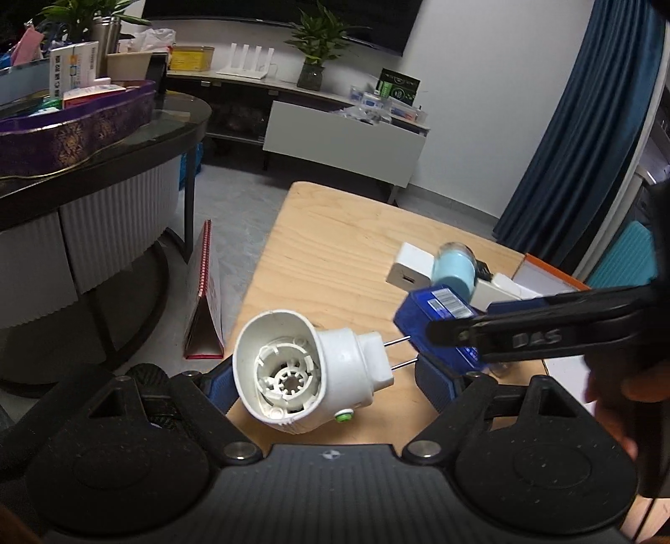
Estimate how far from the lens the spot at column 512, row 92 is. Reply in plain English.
From the viewpoint of this photo, the spot at column 512, row 92 is 123.9 centimeters away.
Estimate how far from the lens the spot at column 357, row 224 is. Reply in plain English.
From the viewpoint of this photo, the spot at column 357, row 224 is 39.4 centimeters away.
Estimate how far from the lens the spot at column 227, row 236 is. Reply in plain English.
From the viewpoint of this photo, the spot at column 227, row 236 is 95.2 centimeters away.
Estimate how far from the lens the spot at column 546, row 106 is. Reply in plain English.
From the viewpoint of this photo, the spot at column 546, row 106 is 123.2 centimeters away.
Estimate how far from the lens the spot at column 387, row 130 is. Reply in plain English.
From the viewpoint of this photo, the spot at column 387, row 130 is 106.3 centimeters away.
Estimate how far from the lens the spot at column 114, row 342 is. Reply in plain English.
From the viewpoint of this photo, the spot at column 114, row 342 is 52.7 centimeters away.
